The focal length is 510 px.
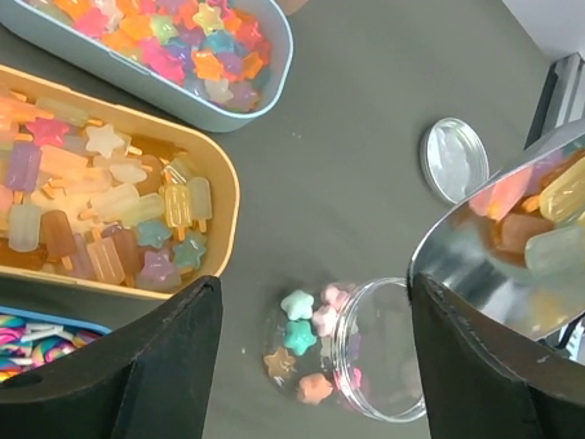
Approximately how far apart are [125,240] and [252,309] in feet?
0.34

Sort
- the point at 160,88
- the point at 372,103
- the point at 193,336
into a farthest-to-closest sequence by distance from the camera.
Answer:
1. the point at 372,103
2. the point at 160,88
3. the point at 193,336

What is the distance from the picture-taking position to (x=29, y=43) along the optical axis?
30.7 centimetres

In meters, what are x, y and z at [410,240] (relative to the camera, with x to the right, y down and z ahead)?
(0.105, 0.019, 0.448)

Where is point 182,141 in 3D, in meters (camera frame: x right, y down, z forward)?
(-0.068, -0.049, 0.319)

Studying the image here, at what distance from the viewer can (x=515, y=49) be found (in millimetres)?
592

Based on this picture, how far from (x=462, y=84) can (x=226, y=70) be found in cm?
28.6

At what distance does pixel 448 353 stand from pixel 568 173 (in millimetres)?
97

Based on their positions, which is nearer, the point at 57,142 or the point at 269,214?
the point at 57,142

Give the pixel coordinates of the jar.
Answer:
(389, 353)

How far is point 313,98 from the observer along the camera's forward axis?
1.366 ft

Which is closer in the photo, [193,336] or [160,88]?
[193,336]

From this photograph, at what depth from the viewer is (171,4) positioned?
1.120 ft

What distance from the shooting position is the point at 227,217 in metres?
0.32

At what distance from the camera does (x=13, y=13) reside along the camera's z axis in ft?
0.92

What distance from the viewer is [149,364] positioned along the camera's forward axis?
88mm

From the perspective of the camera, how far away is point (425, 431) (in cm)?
42.2

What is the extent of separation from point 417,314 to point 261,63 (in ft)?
0.91
